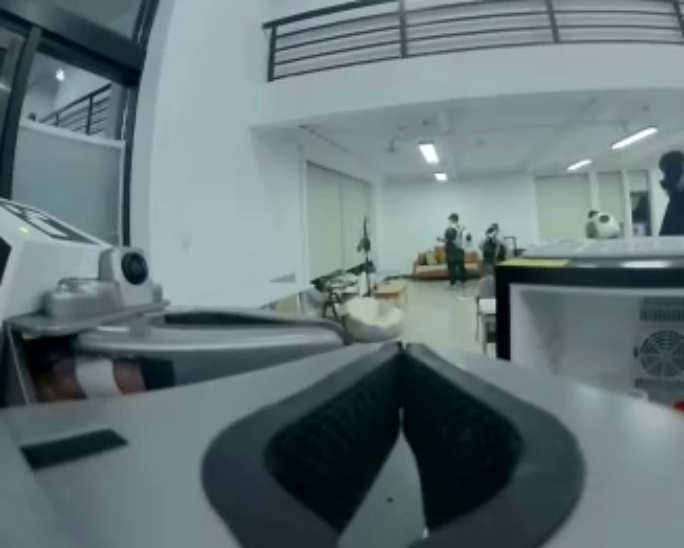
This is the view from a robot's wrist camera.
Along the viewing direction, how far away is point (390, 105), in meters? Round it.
Around 2.53 meters.
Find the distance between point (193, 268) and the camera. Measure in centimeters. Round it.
Around 265 centimeters.
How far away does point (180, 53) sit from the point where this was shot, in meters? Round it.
Around 2.14 meters.
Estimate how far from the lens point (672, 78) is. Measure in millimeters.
Around 1487 millimeters.
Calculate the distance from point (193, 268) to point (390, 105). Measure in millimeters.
Around 2220 millimeters.
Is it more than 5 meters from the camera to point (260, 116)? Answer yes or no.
No.
